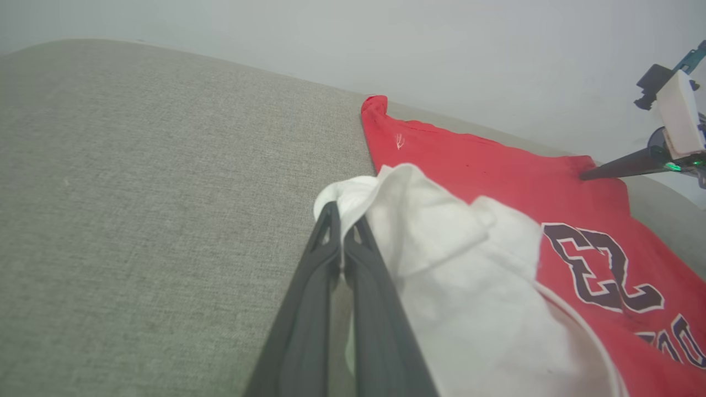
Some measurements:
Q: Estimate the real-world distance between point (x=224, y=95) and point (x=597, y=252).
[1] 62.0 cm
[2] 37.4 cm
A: 2
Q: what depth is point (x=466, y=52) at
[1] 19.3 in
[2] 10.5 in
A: 1
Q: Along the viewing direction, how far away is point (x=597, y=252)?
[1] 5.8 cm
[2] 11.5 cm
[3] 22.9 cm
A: 3
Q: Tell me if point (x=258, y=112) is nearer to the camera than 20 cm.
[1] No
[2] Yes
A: 1
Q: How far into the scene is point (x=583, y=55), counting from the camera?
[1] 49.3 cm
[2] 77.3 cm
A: 1
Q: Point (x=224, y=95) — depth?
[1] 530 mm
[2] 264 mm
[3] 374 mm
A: 2
